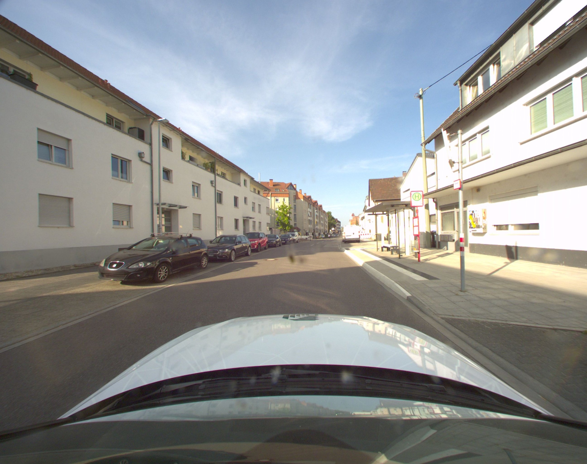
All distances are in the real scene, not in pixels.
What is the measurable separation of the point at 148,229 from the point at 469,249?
61.0 feet

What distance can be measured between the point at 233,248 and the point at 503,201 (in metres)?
12.5

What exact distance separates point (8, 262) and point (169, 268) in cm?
678

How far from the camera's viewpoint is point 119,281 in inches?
275

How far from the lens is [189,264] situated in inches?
327

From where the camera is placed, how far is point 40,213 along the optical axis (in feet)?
30.6

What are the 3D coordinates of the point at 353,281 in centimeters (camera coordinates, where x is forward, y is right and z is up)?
(662, 168, -149)

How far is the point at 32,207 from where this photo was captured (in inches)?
357

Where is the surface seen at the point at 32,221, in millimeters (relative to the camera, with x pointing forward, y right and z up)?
(9064, -10928, 367)

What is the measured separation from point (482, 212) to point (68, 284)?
50.1ft

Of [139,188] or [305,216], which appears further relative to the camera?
[305,216]

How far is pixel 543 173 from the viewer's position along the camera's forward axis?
717 centimetres

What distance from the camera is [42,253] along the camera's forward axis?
30.6 ft

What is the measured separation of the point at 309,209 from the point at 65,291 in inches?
2829

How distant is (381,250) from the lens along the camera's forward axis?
45.7 feet

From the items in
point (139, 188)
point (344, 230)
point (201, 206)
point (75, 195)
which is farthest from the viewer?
point (344, 230)

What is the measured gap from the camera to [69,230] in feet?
33.8

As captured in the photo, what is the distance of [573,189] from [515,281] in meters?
3.81

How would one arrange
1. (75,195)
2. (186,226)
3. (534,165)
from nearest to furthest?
1. (534,165)
2. (75,195)
3. (186,226)

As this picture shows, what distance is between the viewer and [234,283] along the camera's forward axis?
6.65 metres

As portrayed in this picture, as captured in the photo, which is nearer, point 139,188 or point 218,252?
point 218,252

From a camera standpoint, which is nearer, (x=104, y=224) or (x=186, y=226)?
(x=104, y=224)

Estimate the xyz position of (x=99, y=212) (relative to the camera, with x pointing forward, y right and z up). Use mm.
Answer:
(11551, -10432, 965)
